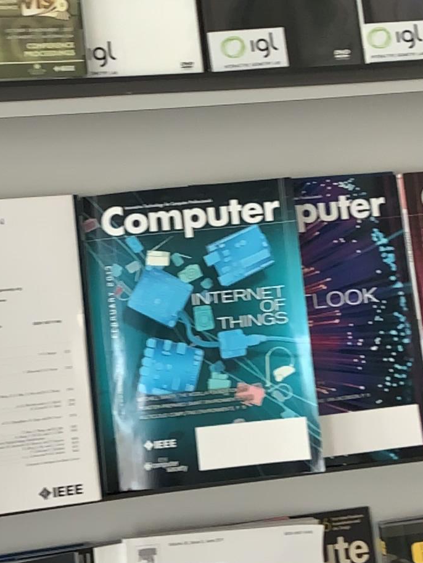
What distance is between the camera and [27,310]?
88cm

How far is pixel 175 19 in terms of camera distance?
80 cm

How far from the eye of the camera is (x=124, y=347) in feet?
2.98

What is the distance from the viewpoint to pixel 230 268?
0.92m

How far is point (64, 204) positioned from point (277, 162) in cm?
22

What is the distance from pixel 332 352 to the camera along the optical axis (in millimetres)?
948

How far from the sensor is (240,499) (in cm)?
107

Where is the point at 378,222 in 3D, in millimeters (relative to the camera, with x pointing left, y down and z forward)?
(-164, -58, 970)

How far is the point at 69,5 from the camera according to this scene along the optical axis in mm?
779

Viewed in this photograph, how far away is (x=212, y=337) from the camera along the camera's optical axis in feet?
3.00

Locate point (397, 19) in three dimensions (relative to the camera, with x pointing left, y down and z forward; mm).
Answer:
(-160, -226, 844)

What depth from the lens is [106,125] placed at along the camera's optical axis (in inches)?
37.2

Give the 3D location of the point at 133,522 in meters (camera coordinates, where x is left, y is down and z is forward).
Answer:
(0.08, 0.25, 1.03)
